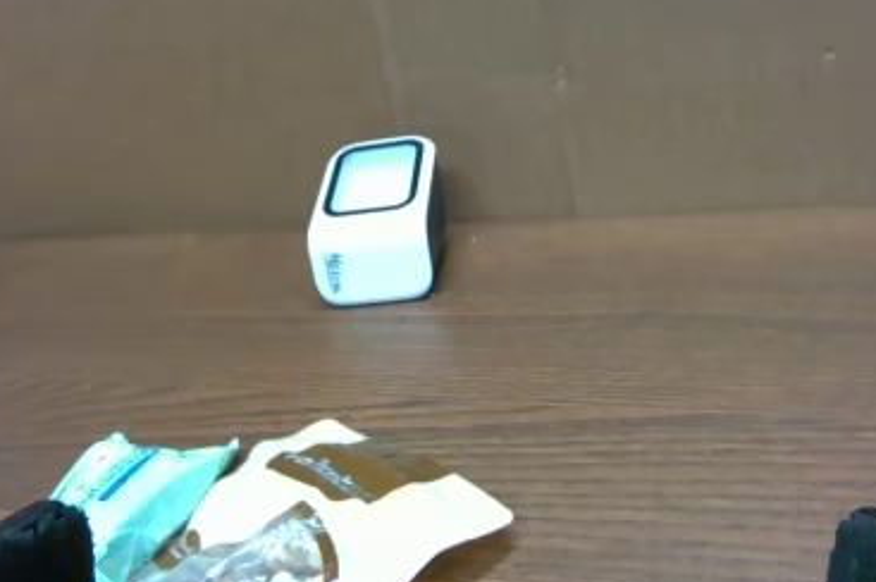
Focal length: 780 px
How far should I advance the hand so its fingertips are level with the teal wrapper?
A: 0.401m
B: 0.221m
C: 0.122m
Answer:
B
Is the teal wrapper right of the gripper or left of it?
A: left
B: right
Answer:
A
